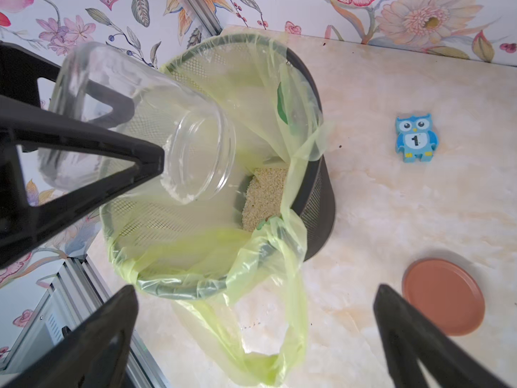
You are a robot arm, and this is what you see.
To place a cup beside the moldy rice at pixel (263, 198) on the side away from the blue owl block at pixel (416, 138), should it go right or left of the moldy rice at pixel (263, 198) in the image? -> Left.
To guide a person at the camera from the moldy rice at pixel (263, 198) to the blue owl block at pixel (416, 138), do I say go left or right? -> Right.
